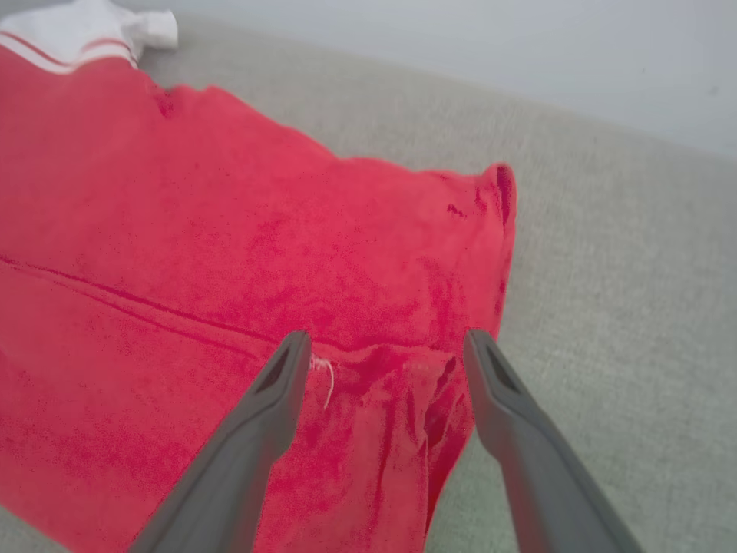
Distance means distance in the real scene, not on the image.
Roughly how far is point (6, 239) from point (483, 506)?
0.915 feet

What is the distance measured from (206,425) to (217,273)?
7.3 centimetres

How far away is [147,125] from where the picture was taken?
0.23m

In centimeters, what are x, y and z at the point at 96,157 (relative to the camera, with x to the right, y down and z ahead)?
(-16.2, -7.1, 22.5)

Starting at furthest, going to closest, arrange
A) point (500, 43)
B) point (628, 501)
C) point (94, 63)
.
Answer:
point (500, 43), point (94, 63), point (628, 501)

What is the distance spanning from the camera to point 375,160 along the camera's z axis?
0.22 m

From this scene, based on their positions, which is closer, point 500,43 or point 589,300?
point 589,300

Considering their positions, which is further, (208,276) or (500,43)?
(500,43)

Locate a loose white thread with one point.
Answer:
(320, 364)

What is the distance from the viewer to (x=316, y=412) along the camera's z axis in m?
0.16

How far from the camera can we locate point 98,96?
0.24m

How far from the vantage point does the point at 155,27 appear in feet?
0.93

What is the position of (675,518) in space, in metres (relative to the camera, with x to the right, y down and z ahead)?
(0.126, 0.099, 0.147)

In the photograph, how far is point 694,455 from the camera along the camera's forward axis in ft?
0.51

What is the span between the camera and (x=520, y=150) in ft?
0.77

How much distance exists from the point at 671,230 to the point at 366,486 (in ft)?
0.70

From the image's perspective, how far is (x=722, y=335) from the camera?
0.591ft

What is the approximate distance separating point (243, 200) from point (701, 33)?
405 mm
